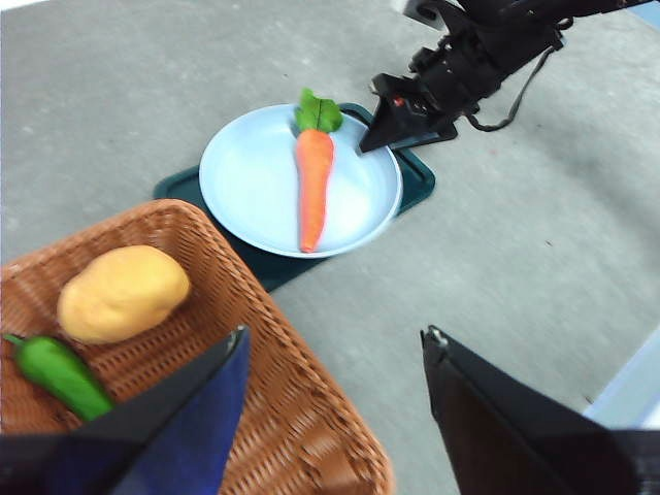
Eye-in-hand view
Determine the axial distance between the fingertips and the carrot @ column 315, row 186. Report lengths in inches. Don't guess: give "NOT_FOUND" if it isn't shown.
14.5 in
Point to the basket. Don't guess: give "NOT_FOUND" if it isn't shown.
column 259, row 341
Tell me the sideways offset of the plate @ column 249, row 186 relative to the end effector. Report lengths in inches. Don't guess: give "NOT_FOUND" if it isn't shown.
Left by 3.7 in
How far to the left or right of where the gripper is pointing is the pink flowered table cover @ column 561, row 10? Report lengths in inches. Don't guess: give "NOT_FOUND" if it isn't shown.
NOT_FOUND
